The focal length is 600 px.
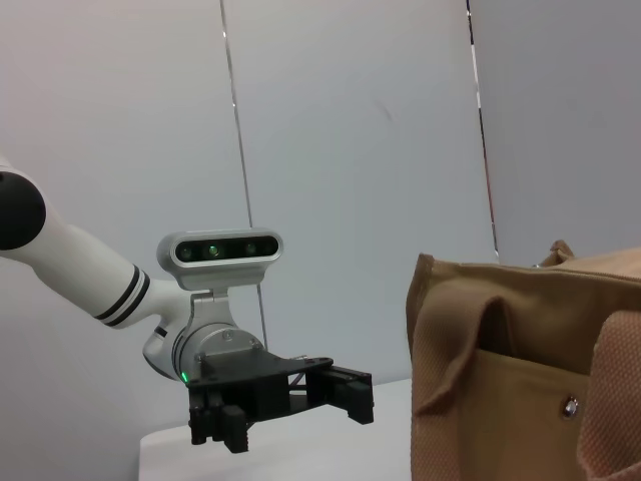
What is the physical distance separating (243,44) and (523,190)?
0.468 m

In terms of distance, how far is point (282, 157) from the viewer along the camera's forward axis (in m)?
0.899

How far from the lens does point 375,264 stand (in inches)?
37.31

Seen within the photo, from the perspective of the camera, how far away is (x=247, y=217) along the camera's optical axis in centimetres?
88.5

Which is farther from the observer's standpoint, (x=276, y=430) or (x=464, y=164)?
(x=464, y=164)

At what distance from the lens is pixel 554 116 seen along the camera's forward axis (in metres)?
0.837

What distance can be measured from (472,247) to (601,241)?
9.39 inches

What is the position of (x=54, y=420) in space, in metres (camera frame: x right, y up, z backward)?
(-0.353, -0.231, -0.794)

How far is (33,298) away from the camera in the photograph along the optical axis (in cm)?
78.2

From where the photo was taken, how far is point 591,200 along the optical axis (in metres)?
0.799

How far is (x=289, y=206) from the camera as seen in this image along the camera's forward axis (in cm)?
90.3

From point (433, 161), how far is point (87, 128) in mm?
517

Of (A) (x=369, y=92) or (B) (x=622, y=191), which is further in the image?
(A) (x=369, y=92)

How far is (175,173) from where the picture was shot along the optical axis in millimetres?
852

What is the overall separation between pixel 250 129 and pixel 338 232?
20.2 centimetres

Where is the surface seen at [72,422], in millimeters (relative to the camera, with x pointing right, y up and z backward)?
(-333, -236, -801)

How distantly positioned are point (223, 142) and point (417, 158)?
0.307m

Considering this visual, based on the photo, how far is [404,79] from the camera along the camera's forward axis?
0.959 m

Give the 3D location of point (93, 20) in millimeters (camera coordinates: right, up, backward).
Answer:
(-312, 296, -818)

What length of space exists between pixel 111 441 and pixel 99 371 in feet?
0.315
